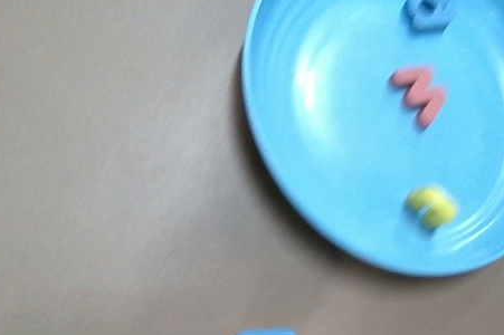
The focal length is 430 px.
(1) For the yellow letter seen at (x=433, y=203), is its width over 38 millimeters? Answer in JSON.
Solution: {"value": false}
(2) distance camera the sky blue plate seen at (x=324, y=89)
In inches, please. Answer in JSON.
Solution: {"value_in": 9.4}
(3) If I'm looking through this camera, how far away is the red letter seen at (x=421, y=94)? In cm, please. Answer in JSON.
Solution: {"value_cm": 24.8}
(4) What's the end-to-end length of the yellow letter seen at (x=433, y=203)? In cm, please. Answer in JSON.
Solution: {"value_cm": 2.4}
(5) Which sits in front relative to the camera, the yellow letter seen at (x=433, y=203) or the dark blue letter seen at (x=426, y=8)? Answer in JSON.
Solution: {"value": "yellow letter"}
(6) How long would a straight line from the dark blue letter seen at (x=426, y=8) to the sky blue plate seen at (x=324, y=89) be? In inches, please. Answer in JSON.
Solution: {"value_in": 3.4}
